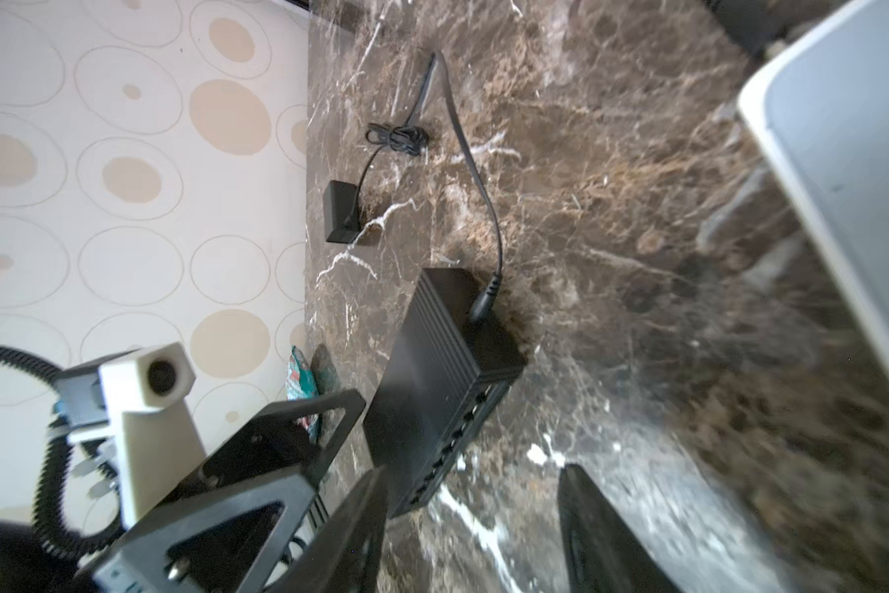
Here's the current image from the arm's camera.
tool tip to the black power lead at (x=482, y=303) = 7.7 cm.
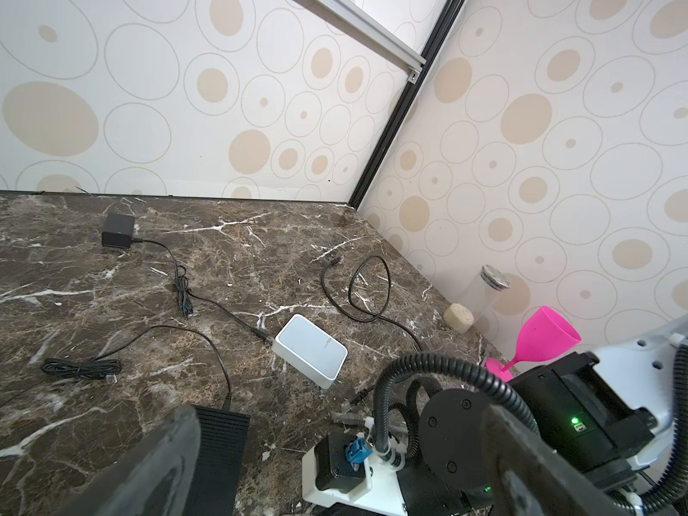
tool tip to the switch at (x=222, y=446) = 26.2 cm.
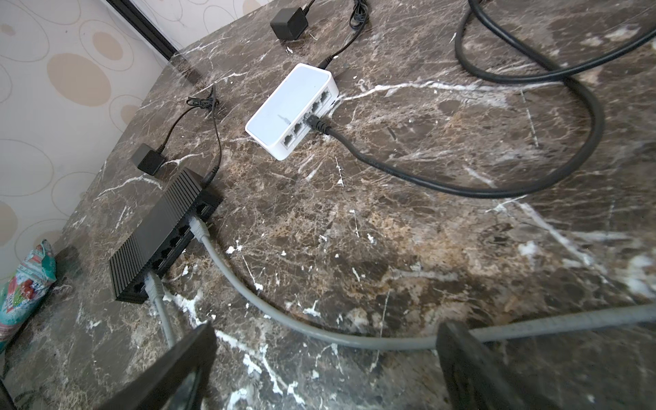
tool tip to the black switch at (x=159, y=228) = 25.6 cm.
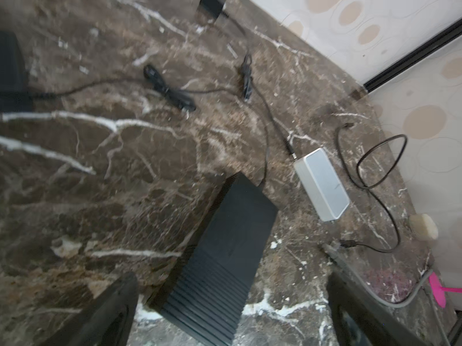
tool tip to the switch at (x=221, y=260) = 8.1 cm.
